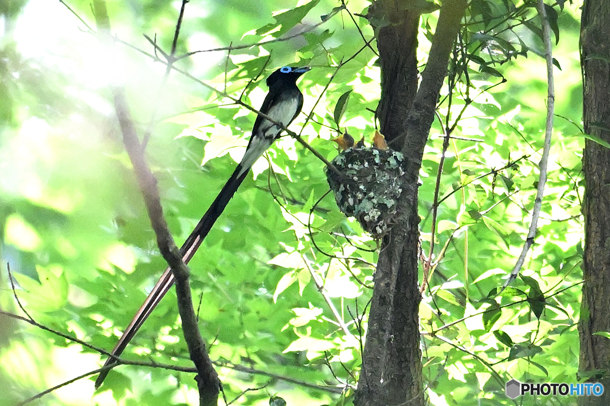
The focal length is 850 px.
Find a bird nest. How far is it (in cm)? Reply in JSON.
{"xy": [369, 186], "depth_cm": 87.6}
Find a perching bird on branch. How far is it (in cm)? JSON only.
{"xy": [258, 142], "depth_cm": 106.9}
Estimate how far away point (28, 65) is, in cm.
83.8
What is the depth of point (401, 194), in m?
0.860
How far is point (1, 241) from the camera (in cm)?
95.1
